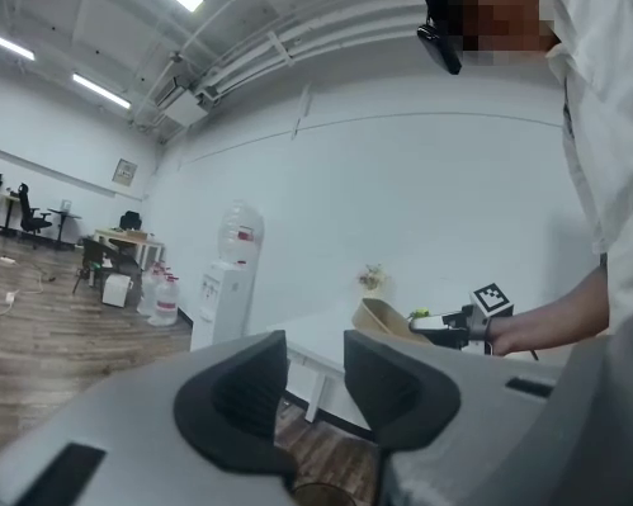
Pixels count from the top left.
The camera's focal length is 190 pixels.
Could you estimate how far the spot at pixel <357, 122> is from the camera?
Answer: It's 1.26 meters away.
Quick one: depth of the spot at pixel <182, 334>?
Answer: It's 1.63 meters away.
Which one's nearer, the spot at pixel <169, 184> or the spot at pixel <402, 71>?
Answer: The nearer one is the spot at pixel <402, 71>.
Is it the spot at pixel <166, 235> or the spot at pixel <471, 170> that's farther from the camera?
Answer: The spot at pixel <166, 235> is more distant.
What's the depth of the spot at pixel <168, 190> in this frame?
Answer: Maybe 2.86 meters.
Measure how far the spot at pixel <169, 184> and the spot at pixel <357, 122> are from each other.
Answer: Around 3.48 meters.
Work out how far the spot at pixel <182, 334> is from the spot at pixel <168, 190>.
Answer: Roughly 2.69 meters.
